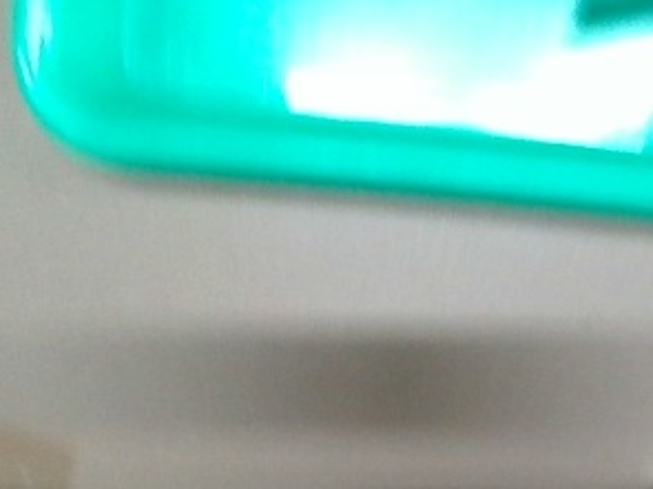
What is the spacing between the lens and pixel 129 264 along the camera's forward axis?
26.2cm

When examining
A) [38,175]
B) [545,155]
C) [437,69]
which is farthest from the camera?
[38,175]

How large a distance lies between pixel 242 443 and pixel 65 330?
0.063m

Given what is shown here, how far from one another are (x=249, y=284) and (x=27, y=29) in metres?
0.088

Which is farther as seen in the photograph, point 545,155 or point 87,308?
point 87,308

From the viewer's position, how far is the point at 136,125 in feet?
0.780

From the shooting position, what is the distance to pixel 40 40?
0.784 feet

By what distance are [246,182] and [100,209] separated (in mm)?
45

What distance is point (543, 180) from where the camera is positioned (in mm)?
220

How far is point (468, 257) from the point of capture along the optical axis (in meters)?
0.246

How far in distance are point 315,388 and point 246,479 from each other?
0.035m

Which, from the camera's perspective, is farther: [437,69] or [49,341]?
[49,341]

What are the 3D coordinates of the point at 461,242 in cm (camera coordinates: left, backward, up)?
(-3.9, -24.7, 0.0)

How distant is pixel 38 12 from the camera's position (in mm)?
239

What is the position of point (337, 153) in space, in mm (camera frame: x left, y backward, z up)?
(-4, -229, 23)

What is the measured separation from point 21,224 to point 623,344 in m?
0.181

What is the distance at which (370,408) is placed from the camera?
0.251 m

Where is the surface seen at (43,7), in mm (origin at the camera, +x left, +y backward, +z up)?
(73, -239, 61)

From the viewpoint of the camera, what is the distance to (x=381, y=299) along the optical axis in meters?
0.250

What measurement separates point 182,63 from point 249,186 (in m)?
0.040

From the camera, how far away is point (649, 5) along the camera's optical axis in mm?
233

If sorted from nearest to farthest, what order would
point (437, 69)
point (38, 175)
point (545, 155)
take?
point (545, 155), point (437, 69), point (38, 175)
